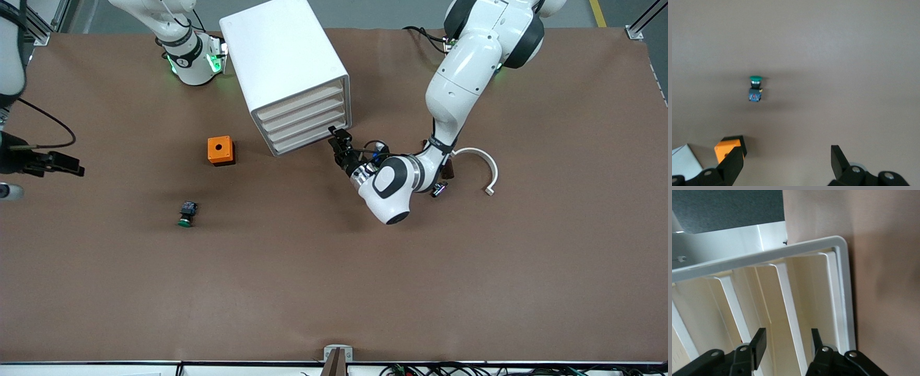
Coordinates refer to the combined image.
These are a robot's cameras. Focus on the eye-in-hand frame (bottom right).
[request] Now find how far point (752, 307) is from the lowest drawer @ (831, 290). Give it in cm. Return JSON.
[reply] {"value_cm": 14.2}
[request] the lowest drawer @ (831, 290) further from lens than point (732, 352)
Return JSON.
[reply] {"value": true}
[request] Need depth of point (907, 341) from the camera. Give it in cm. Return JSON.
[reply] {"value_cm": 13.9}
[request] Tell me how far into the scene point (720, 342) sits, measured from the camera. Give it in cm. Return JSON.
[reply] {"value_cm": 25.5}
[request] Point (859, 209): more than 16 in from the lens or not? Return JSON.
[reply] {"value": false}
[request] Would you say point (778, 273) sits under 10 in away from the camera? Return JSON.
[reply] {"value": true}
